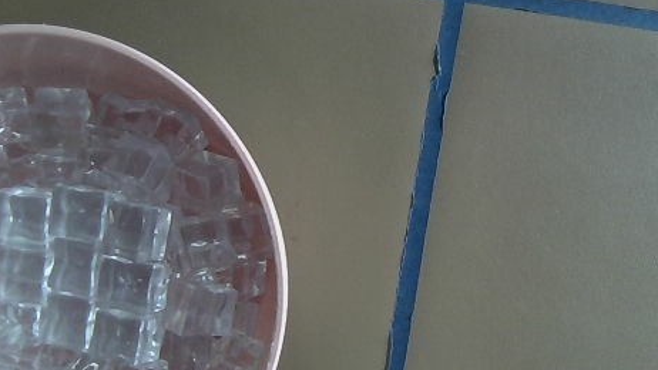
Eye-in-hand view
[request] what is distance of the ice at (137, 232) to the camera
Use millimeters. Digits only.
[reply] 292
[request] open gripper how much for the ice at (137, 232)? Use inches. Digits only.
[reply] 1.1
